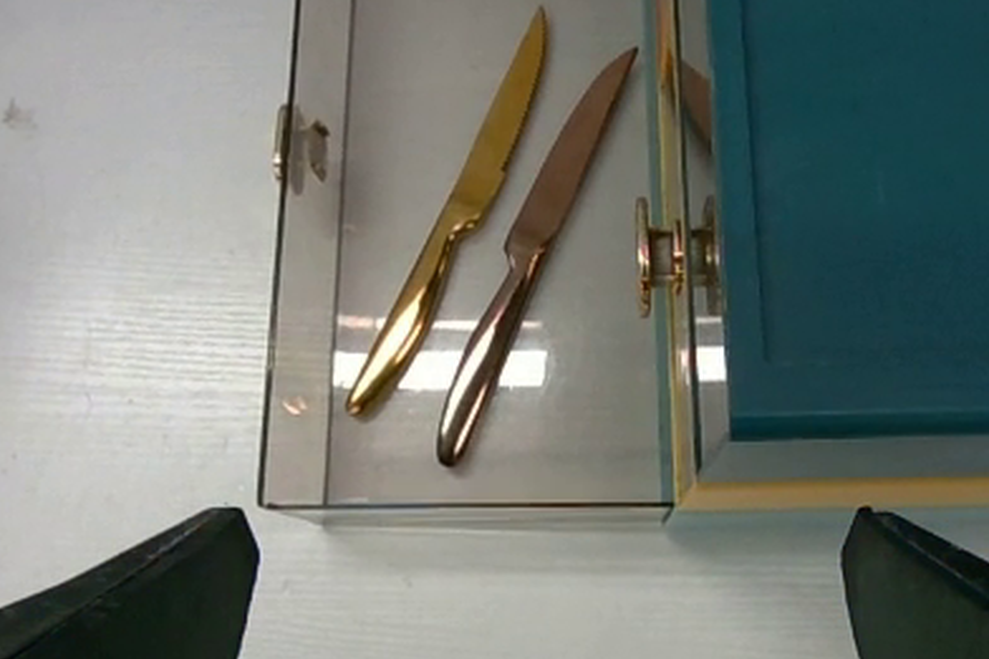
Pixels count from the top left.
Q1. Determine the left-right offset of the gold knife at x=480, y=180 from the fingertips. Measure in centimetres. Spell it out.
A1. left by three centimetres

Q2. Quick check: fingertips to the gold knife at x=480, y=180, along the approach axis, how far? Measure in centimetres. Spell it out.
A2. thirty centimetres

